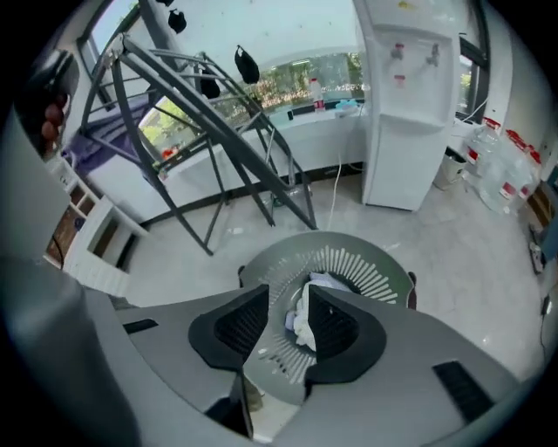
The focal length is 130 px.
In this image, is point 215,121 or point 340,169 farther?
point 340,169

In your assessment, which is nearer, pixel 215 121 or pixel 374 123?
pixel 215 121

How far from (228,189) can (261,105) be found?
0.61m

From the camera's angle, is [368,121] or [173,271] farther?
[173,271]

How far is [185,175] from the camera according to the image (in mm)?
830

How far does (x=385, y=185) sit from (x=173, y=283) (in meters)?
1.30

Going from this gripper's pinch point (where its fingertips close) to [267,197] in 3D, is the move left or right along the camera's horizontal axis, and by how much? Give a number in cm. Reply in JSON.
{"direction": "left", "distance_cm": 11.6}

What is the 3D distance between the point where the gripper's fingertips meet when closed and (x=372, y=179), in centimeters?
60.1

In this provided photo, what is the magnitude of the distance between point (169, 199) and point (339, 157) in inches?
34.39

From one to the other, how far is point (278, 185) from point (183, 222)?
1.473ft

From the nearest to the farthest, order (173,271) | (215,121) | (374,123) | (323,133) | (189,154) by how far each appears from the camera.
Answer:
1. (215,121)
2. (374,123)
3. (323,133)
4. (173,271)
5. (189,154)

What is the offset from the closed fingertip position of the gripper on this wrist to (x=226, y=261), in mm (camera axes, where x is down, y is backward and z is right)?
(158, -560, -314)

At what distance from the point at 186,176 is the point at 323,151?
0.98 metres

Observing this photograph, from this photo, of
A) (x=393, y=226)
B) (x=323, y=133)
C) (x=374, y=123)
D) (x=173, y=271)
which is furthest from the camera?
(x=173, y=271)

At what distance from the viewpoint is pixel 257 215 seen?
2.682 ft

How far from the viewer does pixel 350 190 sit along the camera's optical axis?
0.73 metres

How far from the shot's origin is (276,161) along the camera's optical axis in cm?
76.6

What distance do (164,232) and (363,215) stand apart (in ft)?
5.61

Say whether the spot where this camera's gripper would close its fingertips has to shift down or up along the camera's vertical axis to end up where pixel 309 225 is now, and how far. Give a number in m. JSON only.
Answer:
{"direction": "up", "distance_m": 0.041}

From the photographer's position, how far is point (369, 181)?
1.691 ft

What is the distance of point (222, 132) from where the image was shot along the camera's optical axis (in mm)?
238

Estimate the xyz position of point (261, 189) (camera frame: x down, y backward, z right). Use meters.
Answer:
(-0.245, -0.940, -0.171)

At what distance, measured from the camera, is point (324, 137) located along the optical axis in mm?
631

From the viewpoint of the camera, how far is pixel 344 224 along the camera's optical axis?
2.002ft

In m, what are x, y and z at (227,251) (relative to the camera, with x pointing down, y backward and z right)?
(0.163, -0.710, -0.333)

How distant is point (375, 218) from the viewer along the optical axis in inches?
22.78

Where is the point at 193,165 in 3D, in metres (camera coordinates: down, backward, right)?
(-0.399, -0.770, -0.644)
